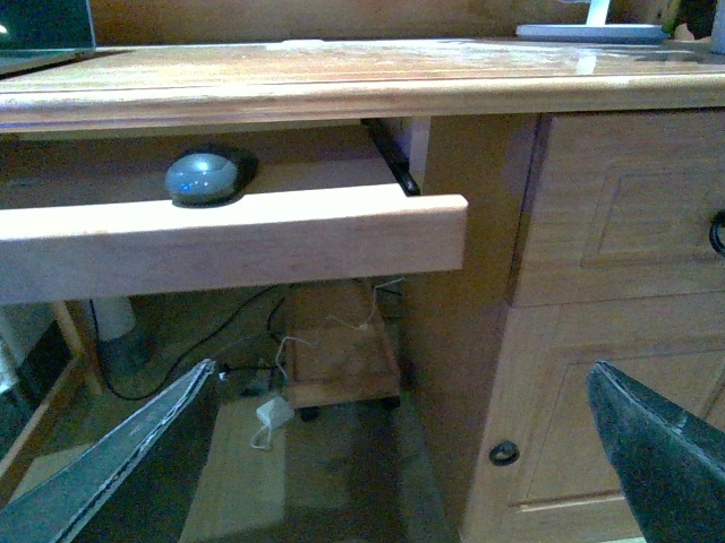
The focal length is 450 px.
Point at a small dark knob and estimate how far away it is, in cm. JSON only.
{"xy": [504, 454], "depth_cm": 60.6}
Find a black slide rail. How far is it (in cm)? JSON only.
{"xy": [392, 153], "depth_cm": 37.6}
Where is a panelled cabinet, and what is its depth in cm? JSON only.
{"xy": [612, 236], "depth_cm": 43.8}
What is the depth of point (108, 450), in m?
0.071
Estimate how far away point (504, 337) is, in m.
0.499
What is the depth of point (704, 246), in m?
0.454
